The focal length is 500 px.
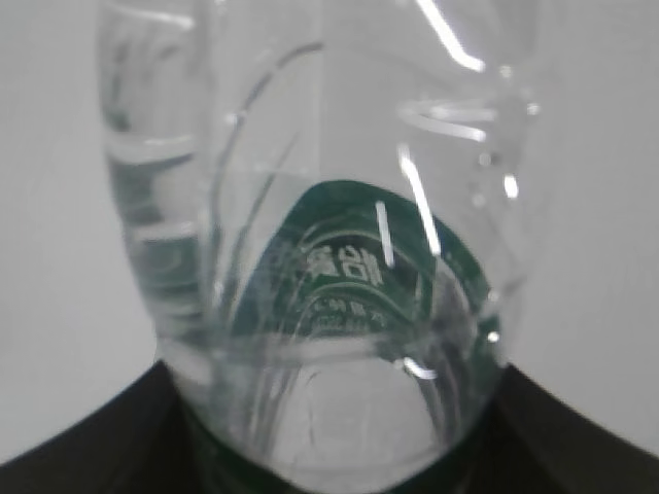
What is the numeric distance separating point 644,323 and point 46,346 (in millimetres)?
355

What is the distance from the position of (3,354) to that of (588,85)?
36.1 cm

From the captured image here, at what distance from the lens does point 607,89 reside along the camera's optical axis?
0.917ft

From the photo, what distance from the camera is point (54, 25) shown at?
300 millimetres

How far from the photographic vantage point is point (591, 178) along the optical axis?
10.93 inches

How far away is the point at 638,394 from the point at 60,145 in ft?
1.197

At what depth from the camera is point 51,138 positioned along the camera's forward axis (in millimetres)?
310

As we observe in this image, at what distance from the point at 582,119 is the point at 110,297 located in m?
0.316

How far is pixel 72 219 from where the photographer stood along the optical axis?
328 mm

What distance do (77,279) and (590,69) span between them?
33.7 cm

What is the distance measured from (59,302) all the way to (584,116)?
335 millimetres

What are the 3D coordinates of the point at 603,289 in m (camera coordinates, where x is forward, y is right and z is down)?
(0.275, 0.147, 0.033)

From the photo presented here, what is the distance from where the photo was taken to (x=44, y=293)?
31.3 centimetres

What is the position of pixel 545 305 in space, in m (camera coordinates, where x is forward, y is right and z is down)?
(0.277, 0.117, 0.042)

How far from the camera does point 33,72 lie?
28.7cm

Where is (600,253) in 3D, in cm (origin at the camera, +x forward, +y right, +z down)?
(27.6, 14.6, 1.3)

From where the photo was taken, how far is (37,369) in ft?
1.055

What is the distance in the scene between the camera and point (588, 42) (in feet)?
0.927
